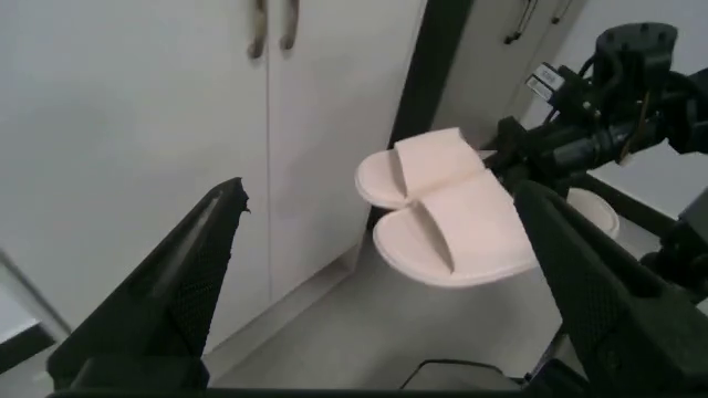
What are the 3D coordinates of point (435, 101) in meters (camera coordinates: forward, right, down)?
(0.559, 0.129, -0.164)

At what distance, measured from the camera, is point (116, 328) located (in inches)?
2.68

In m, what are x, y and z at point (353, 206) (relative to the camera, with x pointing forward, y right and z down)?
(0.577, 0.001, 0.002)

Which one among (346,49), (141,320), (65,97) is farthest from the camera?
(346,49)

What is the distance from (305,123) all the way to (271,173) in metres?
0.064

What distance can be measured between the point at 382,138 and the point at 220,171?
27.1 cm

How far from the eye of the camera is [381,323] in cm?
80.3

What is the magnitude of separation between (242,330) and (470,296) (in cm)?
58.1

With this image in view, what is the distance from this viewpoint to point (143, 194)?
0.270 m

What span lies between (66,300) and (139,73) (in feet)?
0.588

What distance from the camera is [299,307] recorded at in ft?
2.229

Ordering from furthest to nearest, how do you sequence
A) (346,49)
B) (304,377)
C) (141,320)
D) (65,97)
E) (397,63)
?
(304,377)
(397,63)
(346,49)
(65,97)
(141,320)

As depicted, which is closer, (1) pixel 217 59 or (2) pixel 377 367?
(1) pixel 217 59

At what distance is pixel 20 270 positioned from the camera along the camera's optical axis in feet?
0.741

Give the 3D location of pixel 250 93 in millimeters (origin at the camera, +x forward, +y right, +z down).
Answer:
(303, -88, -95)

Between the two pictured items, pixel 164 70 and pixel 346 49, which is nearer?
pixel 164 70

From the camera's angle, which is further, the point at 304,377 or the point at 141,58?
the point at 304,377

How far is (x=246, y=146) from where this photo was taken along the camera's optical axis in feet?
1.083

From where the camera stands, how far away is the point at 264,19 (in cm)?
27.4

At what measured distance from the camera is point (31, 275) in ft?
0.766

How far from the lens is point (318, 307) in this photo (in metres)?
0.795

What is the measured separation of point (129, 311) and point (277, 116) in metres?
0.291

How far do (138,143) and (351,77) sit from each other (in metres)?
0.234
